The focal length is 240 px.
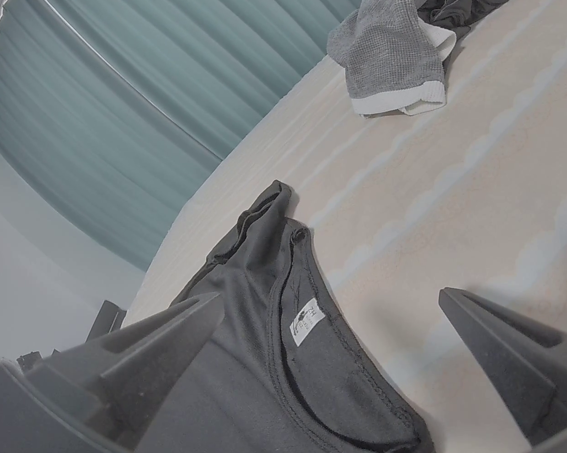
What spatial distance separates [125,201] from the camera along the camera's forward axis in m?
1.907

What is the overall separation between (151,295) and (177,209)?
1374 millimetres

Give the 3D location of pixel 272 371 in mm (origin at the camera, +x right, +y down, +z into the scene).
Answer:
(-10, 105, 163)

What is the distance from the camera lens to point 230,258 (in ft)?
1.064

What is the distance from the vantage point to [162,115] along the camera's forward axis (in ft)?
4.683

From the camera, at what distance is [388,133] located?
208 millimetres

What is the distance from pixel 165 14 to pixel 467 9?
1.612m

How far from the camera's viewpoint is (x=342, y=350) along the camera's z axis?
13.5 cm

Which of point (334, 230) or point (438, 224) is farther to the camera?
point (334, 230)

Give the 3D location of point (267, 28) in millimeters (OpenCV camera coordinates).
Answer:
(-137, -1128, 1080)

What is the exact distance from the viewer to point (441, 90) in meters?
0.160

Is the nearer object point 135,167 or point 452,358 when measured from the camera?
point 452,358

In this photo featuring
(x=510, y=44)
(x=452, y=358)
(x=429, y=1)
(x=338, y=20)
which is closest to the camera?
(x=452, y=358)

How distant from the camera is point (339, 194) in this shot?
222 mm

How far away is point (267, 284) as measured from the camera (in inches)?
8.97

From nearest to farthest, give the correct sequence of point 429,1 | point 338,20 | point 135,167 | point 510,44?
point 510,44, point 429,1, point 338,20, point 135,167

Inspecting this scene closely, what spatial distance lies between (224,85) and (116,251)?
6.796ft

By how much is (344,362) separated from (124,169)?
2.104 meters

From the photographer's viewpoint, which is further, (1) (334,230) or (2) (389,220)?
(1) (334,230)

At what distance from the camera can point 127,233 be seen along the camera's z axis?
214.7 cm

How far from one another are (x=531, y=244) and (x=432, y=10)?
305 millimetres

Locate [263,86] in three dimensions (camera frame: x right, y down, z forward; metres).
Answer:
(-0.149, -0.853, 1.316)

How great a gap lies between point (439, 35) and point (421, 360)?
28.7cm
